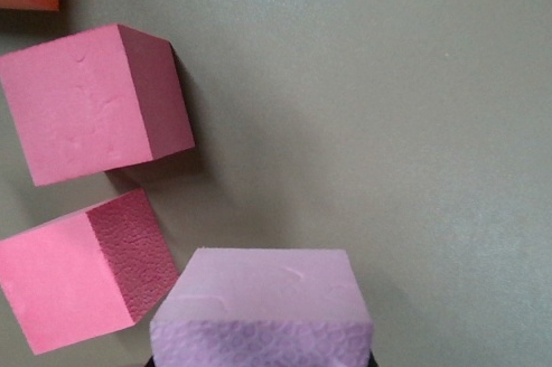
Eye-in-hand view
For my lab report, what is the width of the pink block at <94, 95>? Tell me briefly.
Maybe 3.1 inches.

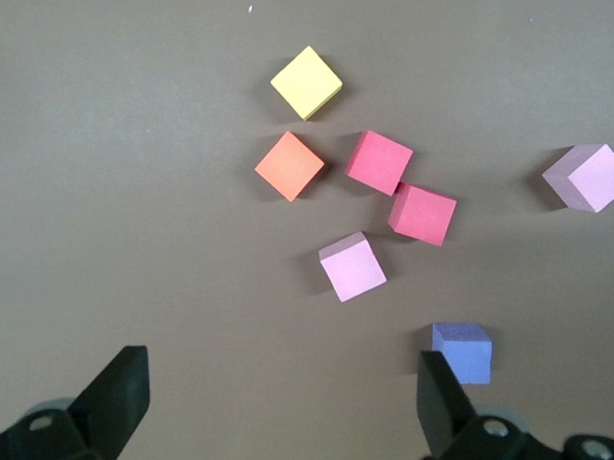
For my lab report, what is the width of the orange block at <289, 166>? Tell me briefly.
Maybe 2.3 inches.

